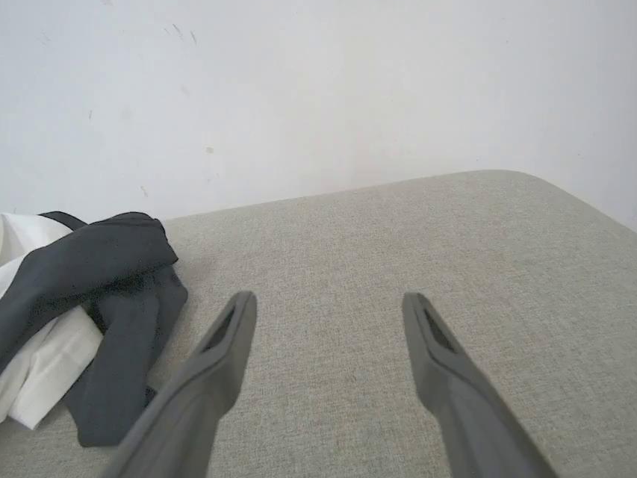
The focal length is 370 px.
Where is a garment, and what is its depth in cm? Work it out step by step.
Location: (135, 310)
Edges: (86, 446), (146, 273)
Apparent span = sqrt((146 - 86)^2 + (446 - 273)^2) = 183 px
True span: about 11.5 cm
Depth = focal length * true span / apparent span = 370 * 11.5 / 183 = 23.3 cm
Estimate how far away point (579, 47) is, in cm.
52.6
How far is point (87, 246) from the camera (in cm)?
24.6
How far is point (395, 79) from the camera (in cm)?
52.9
